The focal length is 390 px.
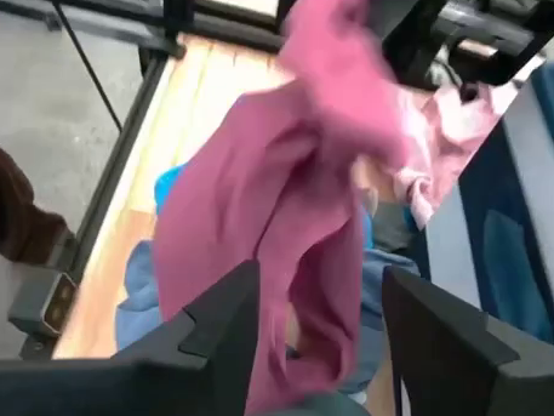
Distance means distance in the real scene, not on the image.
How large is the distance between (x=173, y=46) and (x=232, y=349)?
0.556m

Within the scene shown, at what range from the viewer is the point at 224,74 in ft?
1.809

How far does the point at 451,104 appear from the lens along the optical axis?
20.84 inches

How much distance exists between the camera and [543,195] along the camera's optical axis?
0.208 metres

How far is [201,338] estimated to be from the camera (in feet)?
0.210

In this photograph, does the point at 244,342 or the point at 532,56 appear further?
the point at 532,56

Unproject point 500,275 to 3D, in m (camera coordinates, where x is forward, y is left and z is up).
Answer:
(0.230, -0.134, -0.041)

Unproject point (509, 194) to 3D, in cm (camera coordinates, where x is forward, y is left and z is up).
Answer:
(23.8, -14.4, 0.8)

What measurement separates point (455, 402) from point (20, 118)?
1.512 meters

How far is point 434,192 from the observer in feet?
1.509

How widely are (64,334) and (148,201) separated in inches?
5.89

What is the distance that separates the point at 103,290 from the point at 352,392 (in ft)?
0.801

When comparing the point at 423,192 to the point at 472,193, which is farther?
the point at 423,192

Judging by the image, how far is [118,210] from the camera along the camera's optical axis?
41.3 centimetres

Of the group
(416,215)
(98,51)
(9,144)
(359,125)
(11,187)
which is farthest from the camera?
(98,51)

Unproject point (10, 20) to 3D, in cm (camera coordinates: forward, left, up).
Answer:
(149.0, 99.8, 70.4)

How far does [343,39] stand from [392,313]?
114 mm

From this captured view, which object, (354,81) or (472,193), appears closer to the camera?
(354,81)

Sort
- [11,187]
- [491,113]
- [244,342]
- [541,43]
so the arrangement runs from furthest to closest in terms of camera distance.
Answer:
[11,187] → [491,113] → [541,43] → [244,342]

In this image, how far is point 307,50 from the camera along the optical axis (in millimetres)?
159

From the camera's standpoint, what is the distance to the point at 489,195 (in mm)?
261

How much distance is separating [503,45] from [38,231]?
98.0 cm

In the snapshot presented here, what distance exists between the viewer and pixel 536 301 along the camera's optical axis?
20.0cm
